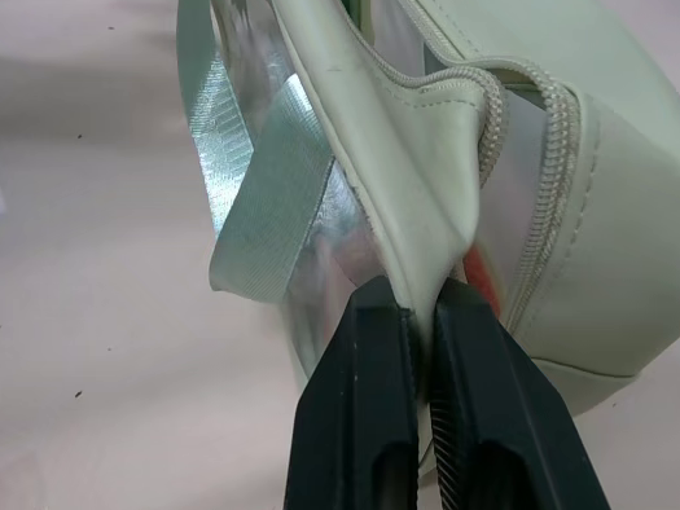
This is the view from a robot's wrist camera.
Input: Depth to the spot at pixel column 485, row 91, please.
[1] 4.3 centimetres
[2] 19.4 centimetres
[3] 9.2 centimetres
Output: 3
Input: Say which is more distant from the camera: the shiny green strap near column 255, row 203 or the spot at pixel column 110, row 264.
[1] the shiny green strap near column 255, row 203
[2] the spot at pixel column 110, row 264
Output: 2
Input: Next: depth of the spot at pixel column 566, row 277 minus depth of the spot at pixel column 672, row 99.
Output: -2.2 centimetres
